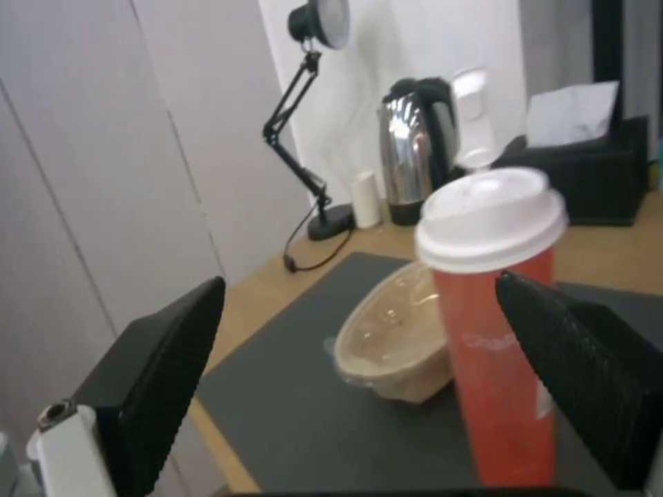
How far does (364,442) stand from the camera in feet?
1.186

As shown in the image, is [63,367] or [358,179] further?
[63,367]

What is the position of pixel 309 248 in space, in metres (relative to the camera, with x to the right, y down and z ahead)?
(-0.063, 0.002, 0.908)

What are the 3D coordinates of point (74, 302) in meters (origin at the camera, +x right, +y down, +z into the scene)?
(-0.872, 0.140, 1.127)

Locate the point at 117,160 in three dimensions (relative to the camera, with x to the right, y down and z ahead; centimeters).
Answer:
(-72.8, -22.2, 112.7)

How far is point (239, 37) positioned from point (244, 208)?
0.476 m

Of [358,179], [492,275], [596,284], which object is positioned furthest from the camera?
[358,179]

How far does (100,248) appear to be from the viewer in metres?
1.139

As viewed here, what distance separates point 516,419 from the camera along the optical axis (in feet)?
0.739

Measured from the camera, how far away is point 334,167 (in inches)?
47.59

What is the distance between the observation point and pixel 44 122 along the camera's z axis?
1.033 m

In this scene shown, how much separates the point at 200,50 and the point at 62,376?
975 millimetres

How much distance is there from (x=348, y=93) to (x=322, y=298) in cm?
57.1

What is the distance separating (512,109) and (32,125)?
4.382 feet

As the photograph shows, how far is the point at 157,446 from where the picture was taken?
0.083m

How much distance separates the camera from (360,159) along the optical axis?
1088 mm

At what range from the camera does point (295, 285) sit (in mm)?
745

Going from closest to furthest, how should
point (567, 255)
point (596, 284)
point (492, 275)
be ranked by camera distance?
1. point (492, 275)
2. point (596, 284)
3. point (567, 255)

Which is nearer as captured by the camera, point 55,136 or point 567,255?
point 567,255

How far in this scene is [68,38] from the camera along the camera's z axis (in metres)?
1.031

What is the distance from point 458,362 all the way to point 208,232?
1191mm

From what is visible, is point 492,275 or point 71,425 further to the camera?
point 492,275

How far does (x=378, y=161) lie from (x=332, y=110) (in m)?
0.214
